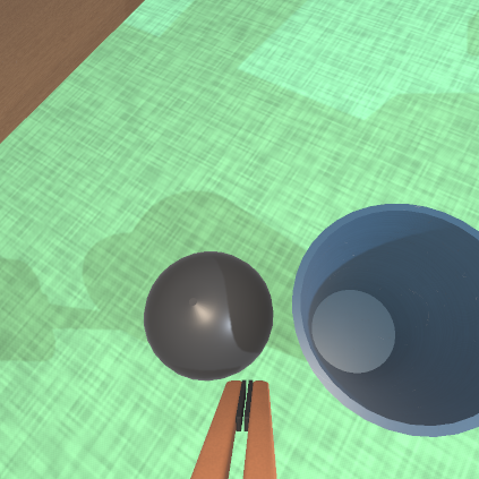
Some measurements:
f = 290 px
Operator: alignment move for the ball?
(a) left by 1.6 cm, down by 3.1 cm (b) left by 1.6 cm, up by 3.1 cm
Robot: (b) left by 1.6 cm, up by 3.1 cm
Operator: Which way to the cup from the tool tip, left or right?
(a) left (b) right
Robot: (b) right
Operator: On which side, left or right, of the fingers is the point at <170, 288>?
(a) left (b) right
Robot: (a) left
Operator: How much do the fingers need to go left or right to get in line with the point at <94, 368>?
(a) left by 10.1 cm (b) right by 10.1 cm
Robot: (a) left by 10.1 cm
